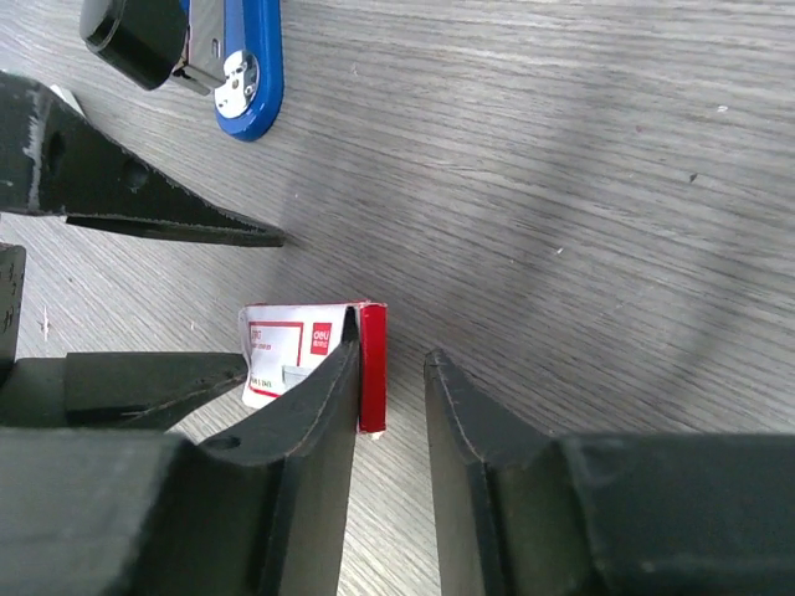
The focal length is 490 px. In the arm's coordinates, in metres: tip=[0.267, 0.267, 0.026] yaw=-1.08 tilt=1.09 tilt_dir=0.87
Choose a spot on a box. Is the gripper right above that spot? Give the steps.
Box: at (374, 360)
Spot straight below the gripper: (410, 355)
Error right in the image ≈ 0.005 m, ignoring height (the point only appears left of the landing spot because of the viewpoint)
Error up in the image ≈ -0.001 m
Image right, in the arm's axes = (cos(yaw), sin(yaw)) = (cos(-1.08), sin(-1.08)) = (0.471, -0.882)
Image up, in the arm's axes = (-sin(yaw), cos(yaw)) = (0.882, 0.471)
Move = error right * image right + error up * image up = 0.005 * (0.471, -0.882) + (-0.001) * (0.882, 0.471) = (0.001, -0.005) m
New position = tip + move = (0.267, 0.267) + (0.001, -0.005) = (0.268, 0.262) m
Length of the move = sqrt(0.001^2 + (-0.005)^2) = 0.005 m
Lined up (within 0.02 m)? 0.005 < 0.02, so yes
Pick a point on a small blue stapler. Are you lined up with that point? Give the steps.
Small blue stapler: at (242, 68)
Spot straight below the gripper: (410, 355)
Error right in the image ≈ -0.073 m
Error up in the image ≈ 0.115 m
Image right, in the arm's axes = (cos(yaw), sin(yaw)) = (cos(-1.08), sin(-1.08)) = (0.471, -0.882)
Image up, in the arm's axes = (-sin(yaw), cos(yaw)) = (0.882, 0.471)
Move = error right * image right + error up * image up = -0.073 * (0.471, -0.882) + 0.115 * (0.882, 0.471) = (0.067, 0.119) m
New position = tip + move = (0.267, 0.267) + (0.067, 0.119) = (0.334, 0.386) m
Length of the move = sqrt(0.067^2 + 0.119^2) = 0.137 m
Lined up (within 0.02 m)? 0.137 >= 0.02, so no
